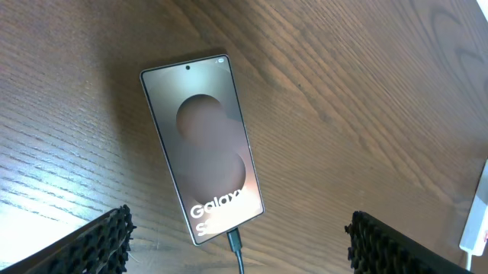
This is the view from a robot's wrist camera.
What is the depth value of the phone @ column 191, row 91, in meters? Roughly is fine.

0.21 m

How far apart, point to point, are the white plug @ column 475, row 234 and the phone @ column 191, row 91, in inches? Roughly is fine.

25 in

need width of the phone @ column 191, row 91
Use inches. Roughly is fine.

3 in

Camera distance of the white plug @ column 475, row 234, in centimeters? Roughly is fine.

51 cm

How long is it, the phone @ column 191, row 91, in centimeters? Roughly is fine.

16 cm

